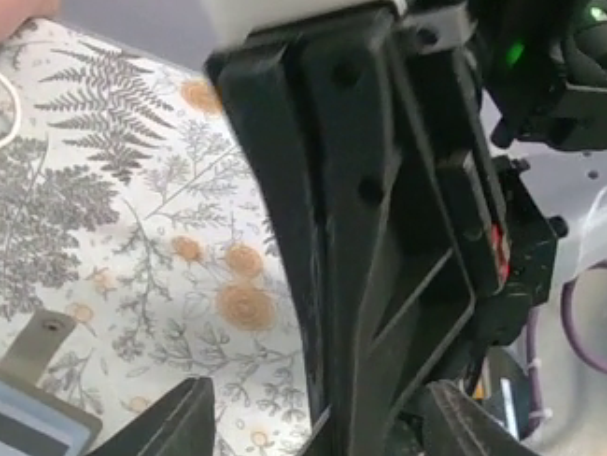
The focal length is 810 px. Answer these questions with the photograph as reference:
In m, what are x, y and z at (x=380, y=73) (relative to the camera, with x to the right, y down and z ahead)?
(0.021, -0.041, 0.217)

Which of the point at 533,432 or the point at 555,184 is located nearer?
the point at 555,184

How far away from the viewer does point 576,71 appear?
31.8cm

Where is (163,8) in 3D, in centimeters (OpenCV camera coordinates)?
(-11.6, -18.2, 68.8)

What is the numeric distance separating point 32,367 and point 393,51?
286 mm

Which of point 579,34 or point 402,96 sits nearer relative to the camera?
point 402,96

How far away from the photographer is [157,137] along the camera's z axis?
1.971 feet

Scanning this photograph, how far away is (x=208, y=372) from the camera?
1.530 ft

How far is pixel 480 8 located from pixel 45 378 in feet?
0.93

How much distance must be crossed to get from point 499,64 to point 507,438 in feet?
0.80

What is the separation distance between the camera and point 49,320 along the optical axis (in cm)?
40.0

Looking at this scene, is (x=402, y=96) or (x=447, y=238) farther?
(x=447, y=238)

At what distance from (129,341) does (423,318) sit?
25.0 cm

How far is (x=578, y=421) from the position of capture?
0.56m

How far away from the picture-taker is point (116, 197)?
540 millimetres

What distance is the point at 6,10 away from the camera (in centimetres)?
54.7

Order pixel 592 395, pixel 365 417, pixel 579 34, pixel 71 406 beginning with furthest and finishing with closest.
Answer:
pixel 592 395 → pixel 71 406 → pixel 579 34 → pixel 365 417

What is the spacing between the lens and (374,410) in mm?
226

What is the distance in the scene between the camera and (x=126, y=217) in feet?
1.74

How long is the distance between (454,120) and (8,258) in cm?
31.6

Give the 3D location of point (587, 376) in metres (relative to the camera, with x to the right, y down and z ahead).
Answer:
(0.217, 0.113, 0.598)

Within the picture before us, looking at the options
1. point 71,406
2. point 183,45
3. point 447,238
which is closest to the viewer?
point 447,238

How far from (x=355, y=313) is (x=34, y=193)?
34.9 cm
